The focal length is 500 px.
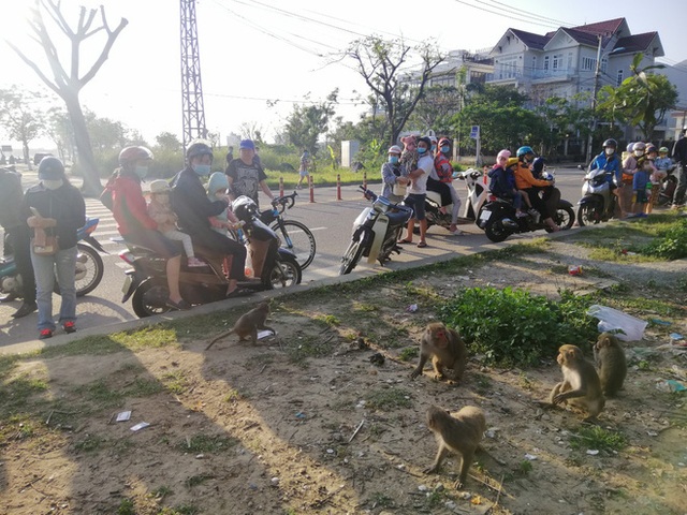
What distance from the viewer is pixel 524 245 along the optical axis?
781 centimetres

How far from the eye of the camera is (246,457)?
8.87ft

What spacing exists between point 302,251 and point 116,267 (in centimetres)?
285

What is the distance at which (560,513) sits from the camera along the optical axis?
2289 mm

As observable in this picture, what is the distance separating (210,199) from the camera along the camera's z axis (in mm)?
5270

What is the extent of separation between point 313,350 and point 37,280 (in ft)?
9.62

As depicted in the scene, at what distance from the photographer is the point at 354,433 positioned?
2.88 m

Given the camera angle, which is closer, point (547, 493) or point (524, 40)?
point (547, 493)

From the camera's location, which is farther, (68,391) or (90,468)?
(68,391)

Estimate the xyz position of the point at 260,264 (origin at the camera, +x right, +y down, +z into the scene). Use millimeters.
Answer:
(-955, 80, 5734)

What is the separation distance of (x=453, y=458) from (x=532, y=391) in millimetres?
1041

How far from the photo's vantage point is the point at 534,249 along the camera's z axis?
25.0ft

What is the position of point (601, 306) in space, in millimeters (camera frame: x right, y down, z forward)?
(2368, 448, 4582)

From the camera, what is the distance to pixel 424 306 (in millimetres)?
5141

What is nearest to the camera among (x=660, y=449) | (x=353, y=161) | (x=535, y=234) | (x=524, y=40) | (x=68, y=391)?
(x=660, y=449)

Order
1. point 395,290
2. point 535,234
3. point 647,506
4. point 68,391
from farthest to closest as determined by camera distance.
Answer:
point 535,234, point 395,290, point 68,391, point 647,506

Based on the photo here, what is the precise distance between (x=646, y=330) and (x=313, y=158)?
32.6 meters

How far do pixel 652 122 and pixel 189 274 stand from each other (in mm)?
25113

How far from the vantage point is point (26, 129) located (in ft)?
148

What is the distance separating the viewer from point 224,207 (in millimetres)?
5234

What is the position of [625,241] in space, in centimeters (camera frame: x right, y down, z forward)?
(461, -25, 817)

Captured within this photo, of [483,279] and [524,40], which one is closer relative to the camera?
[483,279]

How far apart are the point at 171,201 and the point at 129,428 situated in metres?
2.69
